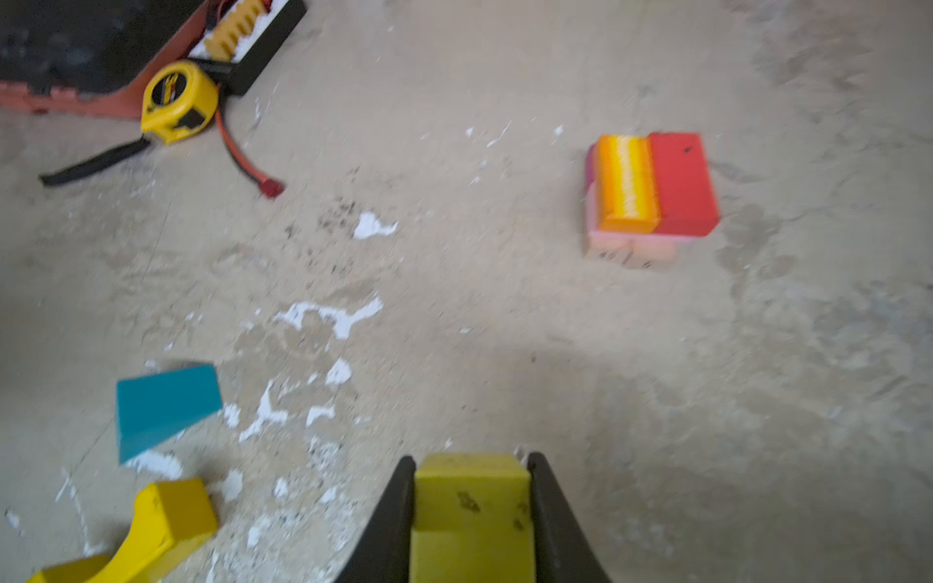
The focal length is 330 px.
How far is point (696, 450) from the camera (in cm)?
16.7
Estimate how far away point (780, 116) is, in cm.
25.6
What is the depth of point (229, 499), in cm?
17.1
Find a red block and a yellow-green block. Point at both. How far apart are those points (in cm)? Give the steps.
Red block: pixel (678, 159), depth ≈ 18.8 cm
Yellow-green block: pixel (471, 529), depth ≈ 7.5 cm
Offset across the image ≈ 17.1 cm
Depth offset = 18.8 - 7.5 = 11.3 cm
Straight-line distance = √(offset across the image² + depth offset²) = √(17.1² + 11.3²) = 20.5 cm
